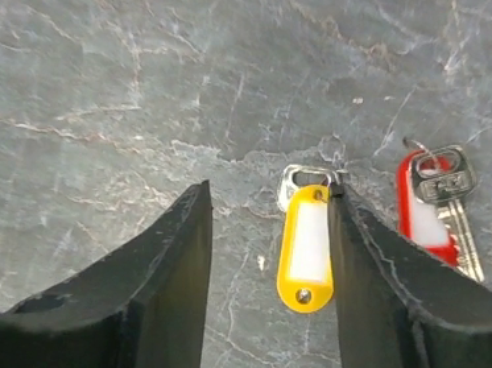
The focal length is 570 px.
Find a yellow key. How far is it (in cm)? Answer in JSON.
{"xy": [305, 280], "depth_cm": 21.3}
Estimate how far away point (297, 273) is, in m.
0.213
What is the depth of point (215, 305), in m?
0.224
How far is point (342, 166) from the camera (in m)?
0.227
